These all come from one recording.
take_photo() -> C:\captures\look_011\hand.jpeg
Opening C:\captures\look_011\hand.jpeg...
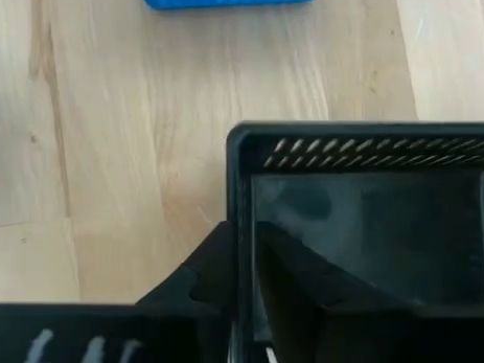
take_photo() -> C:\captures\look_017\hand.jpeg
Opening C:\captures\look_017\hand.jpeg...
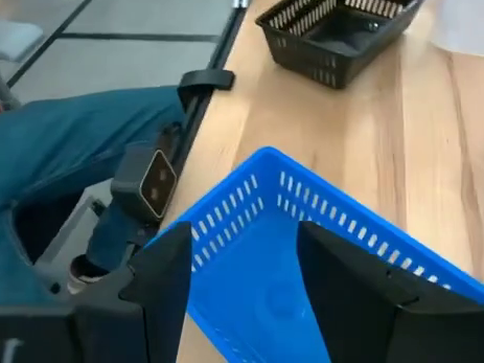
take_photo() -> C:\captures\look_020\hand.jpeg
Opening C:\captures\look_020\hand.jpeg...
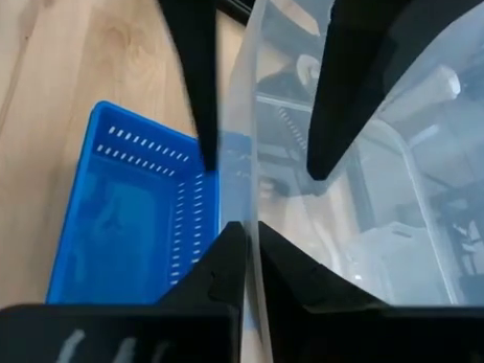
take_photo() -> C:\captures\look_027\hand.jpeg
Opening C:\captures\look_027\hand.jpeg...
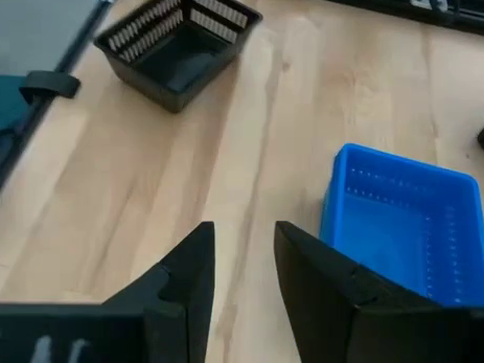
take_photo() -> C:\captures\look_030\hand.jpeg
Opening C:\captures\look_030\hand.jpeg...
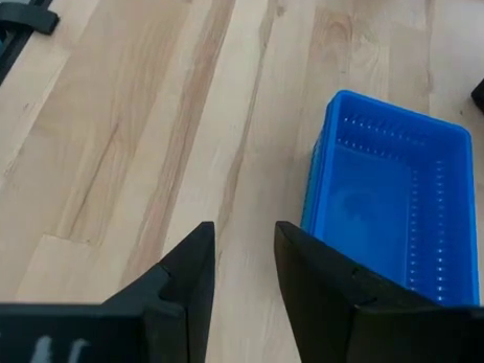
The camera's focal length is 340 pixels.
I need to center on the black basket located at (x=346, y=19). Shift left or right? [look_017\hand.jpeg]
Right.
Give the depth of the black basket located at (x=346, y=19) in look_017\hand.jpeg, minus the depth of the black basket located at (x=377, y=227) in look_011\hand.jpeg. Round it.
9 inches.
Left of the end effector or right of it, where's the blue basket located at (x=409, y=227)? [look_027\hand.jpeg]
Right.
